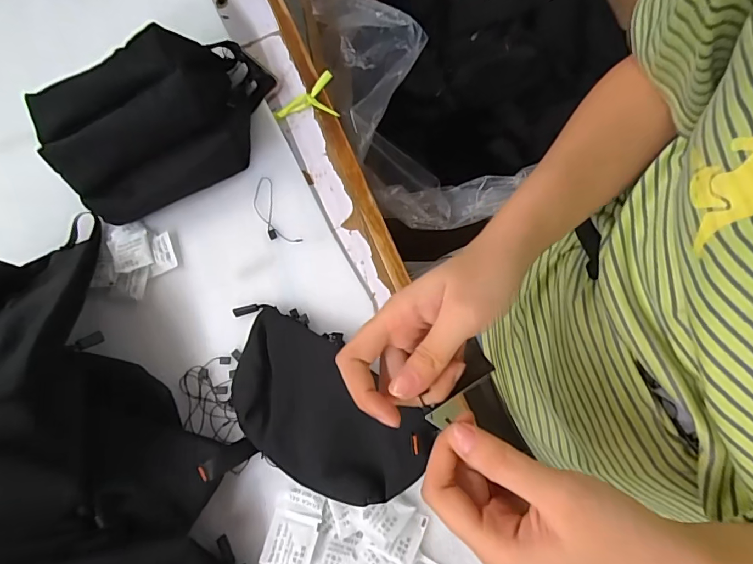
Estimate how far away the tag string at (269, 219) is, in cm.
44.3
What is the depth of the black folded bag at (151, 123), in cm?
43.0
